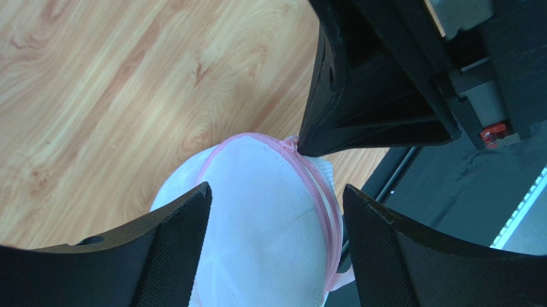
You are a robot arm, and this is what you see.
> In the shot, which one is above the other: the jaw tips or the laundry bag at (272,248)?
the jaw tips
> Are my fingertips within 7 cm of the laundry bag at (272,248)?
yes
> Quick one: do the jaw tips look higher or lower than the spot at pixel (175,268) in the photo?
higher
